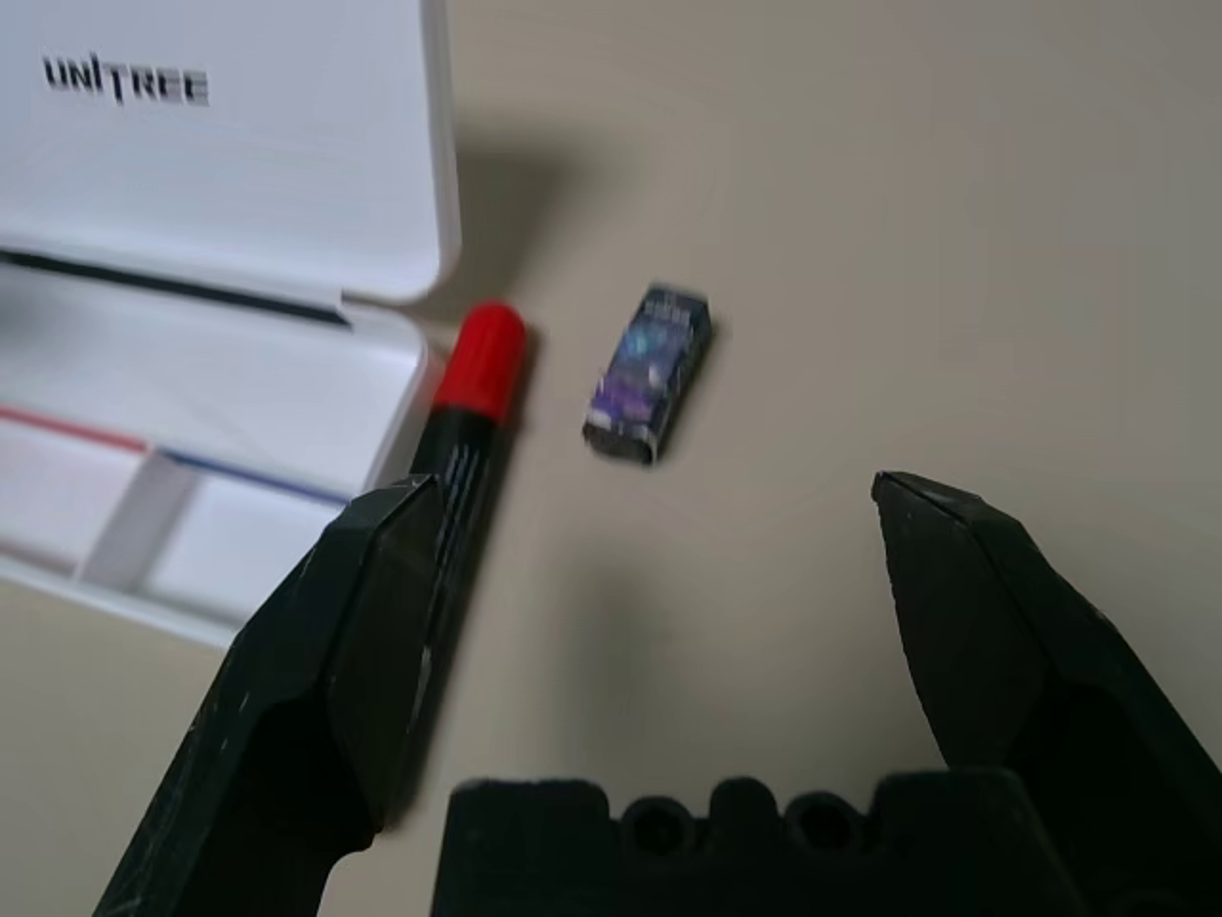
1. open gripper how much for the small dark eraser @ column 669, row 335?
18 mm
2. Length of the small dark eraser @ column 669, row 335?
44 mm
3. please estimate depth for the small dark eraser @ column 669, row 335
181 mm
